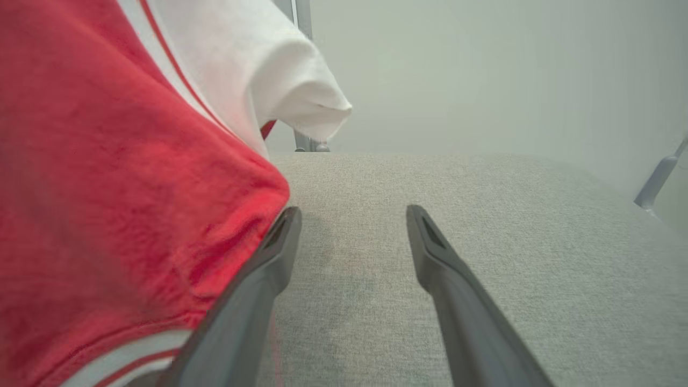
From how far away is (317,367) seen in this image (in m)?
0.160

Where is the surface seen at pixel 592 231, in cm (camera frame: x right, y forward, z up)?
(24.8, 25.5, -3.8)

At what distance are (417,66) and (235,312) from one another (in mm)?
678

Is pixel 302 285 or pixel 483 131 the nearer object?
pixel 302 285

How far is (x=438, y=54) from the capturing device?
603 millimetres

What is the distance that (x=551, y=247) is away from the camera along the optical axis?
0.238 metres

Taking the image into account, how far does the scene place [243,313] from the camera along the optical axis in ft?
0.210

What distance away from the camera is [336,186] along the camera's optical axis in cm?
32.6

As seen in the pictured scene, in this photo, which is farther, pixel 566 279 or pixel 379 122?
pixel 379 122

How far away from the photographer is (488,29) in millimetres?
564

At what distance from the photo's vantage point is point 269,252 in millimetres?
83

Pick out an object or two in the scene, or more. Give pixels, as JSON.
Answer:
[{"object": "garment", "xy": [107, 188]}]

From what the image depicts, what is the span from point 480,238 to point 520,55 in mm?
558

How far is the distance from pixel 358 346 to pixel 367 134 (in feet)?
2.033

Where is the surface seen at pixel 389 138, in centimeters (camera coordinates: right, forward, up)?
(12.9, 72.8, 14.9)

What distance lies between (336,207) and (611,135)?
2.625ft

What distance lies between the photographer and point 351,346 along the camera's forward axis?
0.169 meters

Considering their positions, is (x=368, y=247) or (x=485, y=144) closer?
(x=368, y=247)
